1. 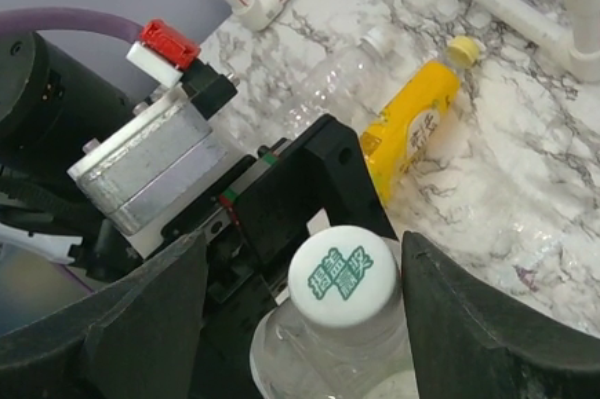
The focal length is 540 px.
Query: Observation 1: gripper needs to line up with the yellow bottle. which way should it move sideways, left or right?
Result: right
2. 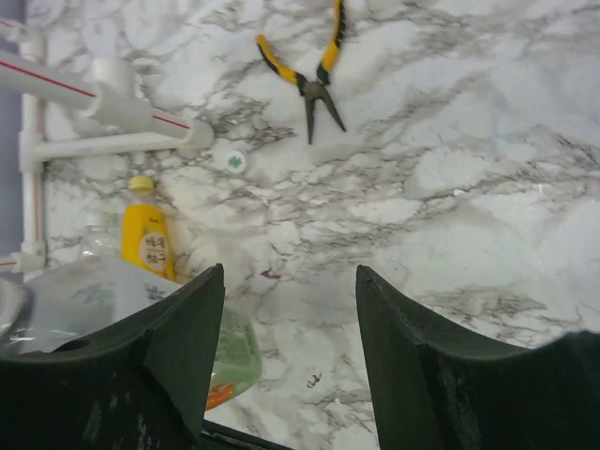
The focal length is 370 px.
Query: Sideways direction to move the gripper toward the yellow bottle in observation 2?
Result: left
